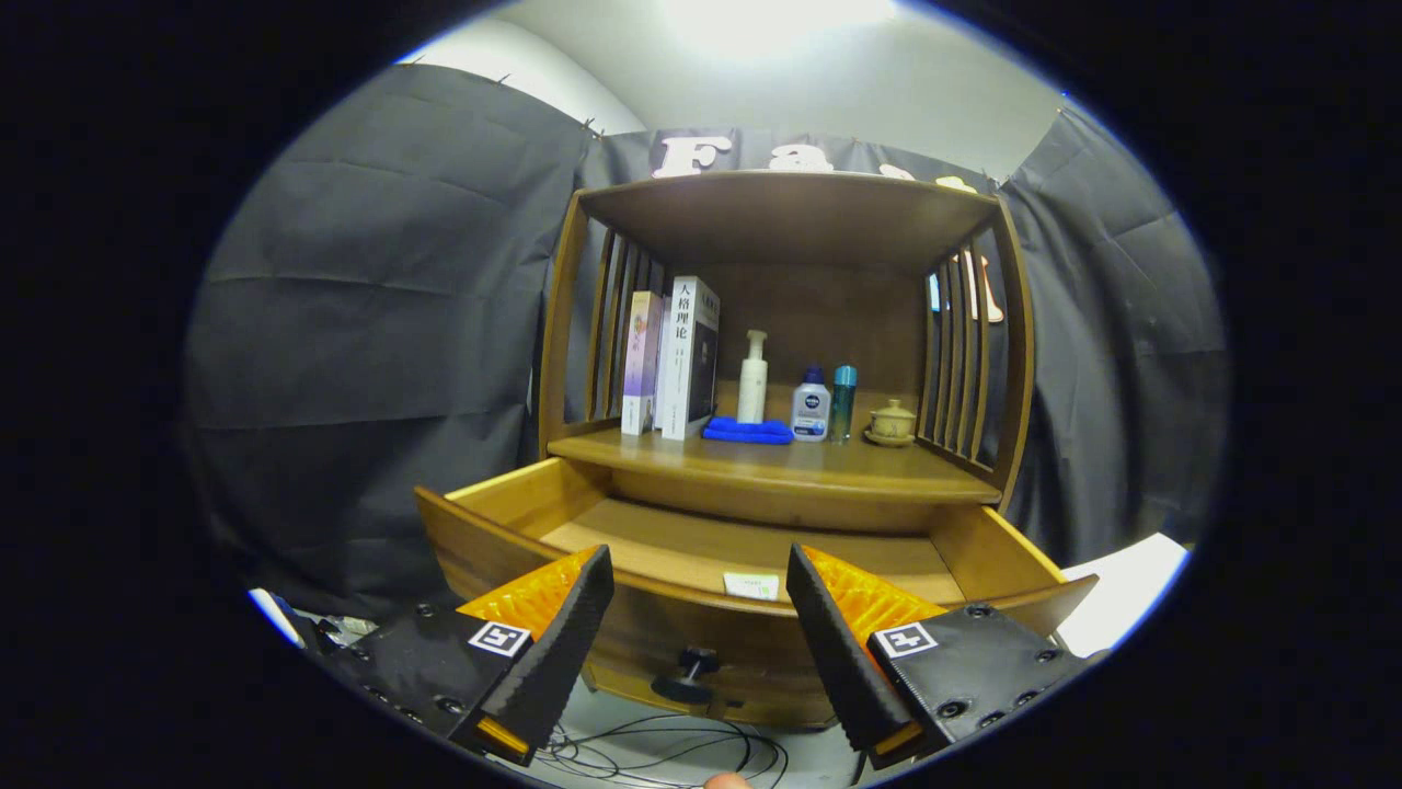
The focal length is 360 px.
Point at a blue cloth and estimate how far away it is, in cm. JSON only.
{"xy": [771, 431], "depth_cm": 52.3}
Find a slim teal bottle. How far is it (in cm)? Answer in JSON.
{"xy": [845, 379], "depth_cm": 54.3}
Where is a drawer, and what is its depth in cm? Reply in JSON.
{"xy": [552, 507], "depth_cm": 38.8}
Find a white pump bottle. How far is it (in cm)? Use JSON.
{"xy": [751, 368], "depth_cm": 57.7}
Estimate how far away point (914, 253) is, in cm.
47.7
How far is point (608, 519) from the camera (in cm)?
44.1
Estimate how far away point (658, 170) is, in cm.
112.3
